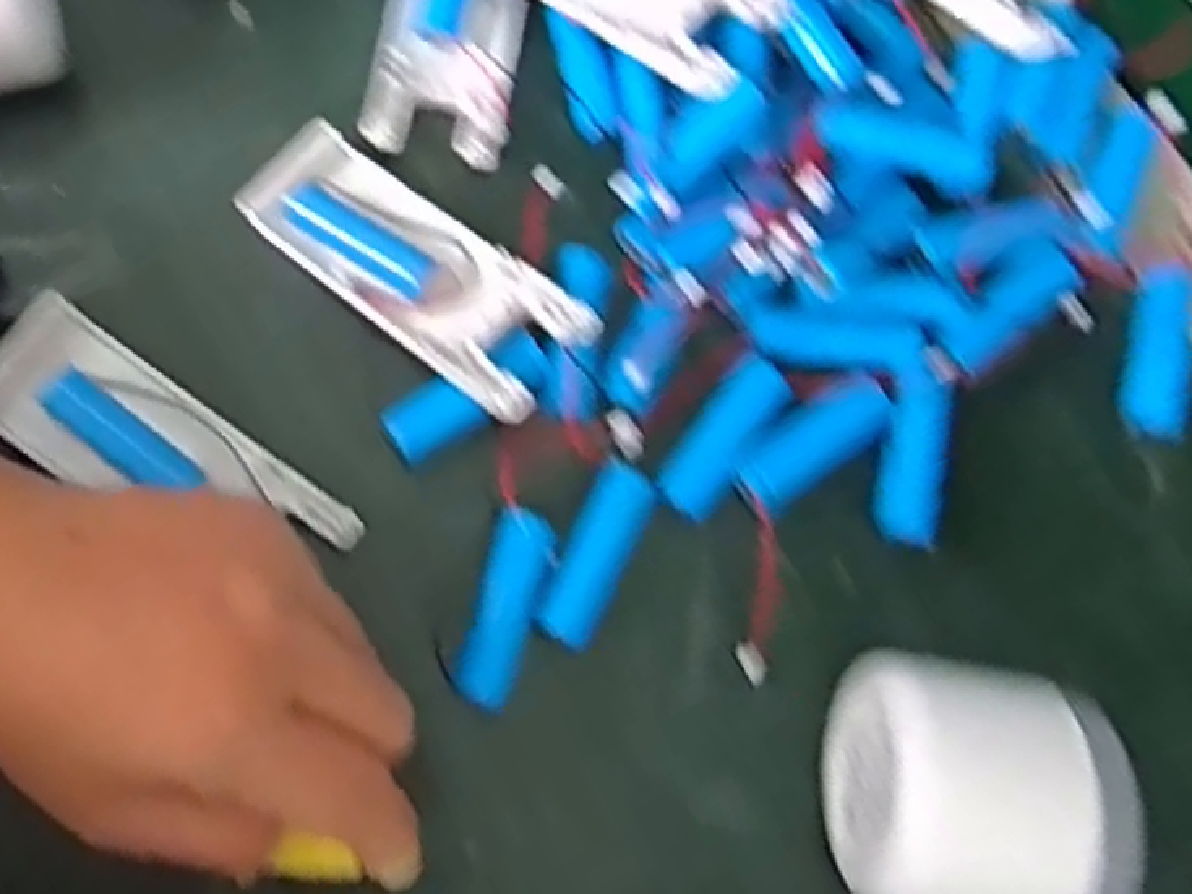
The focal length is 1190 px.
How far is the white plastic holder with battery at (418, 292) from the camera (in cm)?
35.1
